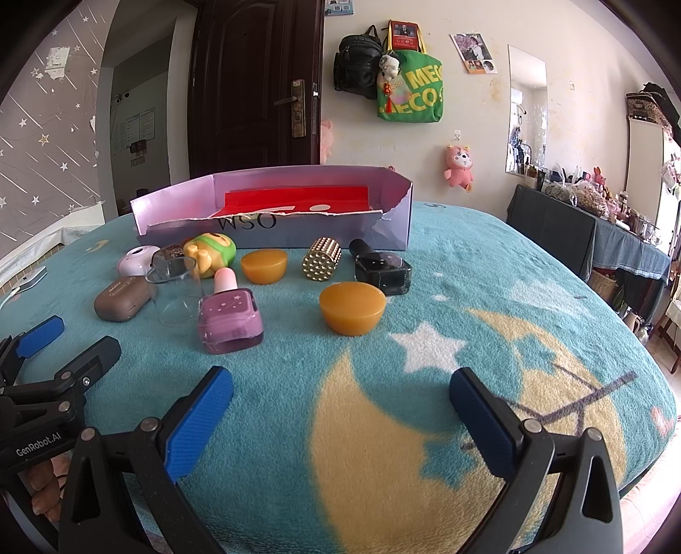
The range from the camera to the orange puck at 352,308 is 13.4 cm.
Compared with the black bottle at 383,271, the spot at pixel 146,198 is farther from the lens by 7.3 cm.
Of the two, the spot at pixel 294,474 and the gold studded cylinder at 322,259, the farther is the gold studded cylinder at 322,259.
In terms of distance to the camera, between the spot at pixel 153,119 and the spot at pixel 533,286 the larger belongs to the spot at pixel 153,119.
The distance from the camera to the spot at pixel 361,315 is 13.0 cm.
